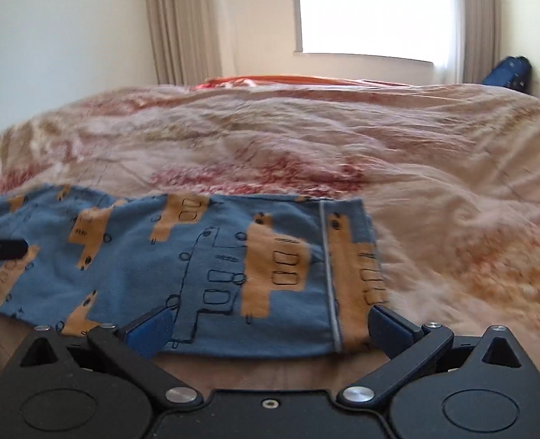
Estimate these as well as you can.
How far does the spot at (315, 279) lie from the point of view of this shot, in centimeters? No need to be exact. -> 19 cm
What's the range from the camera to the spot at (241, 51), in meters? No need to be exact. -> 2.48 m
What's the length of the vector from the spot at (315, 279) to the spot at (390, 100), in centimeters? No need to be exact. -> 47 cm
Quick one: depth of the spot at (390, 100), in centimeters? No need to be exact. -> 52 cm
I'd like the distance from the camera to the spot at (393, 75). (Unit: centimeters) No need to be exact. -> 237 cm
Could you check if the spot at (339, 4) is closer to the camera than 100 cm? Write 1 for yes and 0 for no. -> 0
